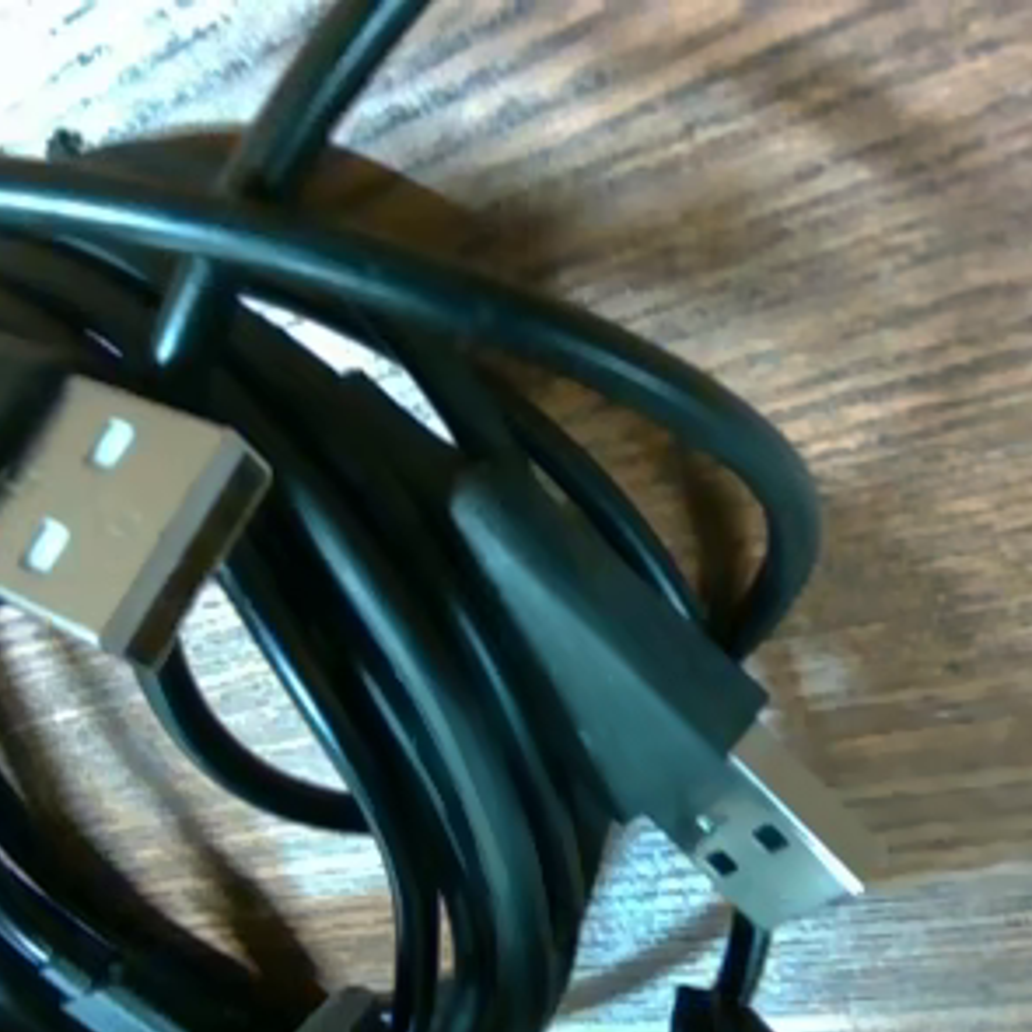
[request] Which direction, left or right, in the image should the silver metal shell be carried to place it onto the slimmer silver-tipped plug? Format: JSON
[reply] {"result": "right"}
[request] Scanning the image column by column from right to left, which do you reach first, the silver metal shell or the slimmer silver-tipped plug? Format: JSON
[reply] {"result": "the slimmer silver-tipped plug"}
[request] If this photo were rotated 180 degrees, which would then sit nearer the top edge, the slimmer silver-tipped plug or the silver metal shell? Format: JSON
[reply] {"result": "the slimmer silver-tipped plug"}
